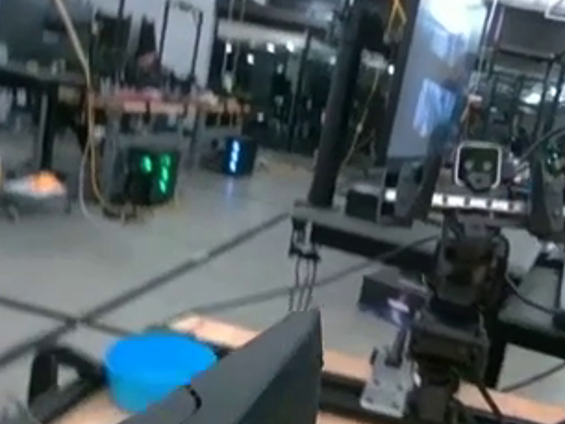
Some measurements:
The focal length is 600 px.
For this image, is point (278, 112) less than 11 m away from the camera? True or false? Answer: True
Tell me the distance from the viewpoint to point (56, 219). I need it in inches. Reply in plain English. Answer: The camera is separated from point (56, 219) by 167.3 in.
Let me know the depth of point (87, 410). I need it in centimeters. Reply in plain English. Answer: In camera coordinates, point (87, 410) has a depth of 65.0 cm.
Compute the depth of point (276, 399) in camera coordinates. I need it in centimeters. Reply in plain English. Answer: Seen from the camera, point (276, 399) lies at a depth of 7.9 cm.
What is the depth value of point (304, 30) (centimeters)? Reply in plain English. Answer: From the viewpoint of this photo, point (304, 30) is 555.9 cm away.
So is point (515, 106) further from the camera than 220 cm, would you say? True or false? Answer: True
